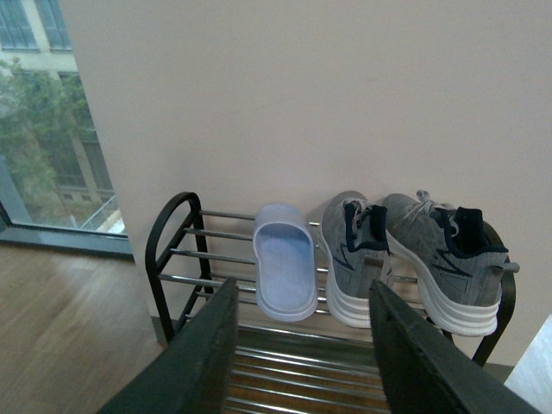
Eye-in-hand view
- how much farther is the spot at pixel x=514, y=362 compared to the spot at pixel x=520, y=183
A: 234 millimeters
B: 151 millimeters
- A: 234 millimeters
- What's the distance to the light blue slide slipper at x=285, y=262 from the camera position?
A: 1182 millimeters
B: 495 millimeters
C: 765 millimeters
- B: 495 millimeters
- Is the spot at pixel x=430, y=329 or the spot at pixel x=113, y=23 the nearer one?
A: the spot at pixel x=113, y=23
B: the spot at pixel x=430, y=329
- B: the spot at pixel x=430, y=329
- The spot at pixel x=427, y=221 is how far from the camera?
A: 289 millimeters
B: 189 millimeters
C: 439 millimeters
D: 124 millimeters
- C: 439 millimeters
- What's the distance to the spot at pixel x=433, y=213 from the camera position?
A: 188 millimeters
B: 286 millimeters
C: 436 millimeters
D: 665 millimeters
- C: 436 millimeters
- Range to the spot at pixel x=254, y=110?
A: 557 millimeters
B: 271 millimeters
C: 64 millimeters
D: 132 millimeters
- A: 557 millimeters
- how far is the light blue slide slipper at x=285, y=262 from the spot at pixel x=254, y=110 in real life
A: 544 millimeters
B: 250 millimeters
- B: 250 millimeters
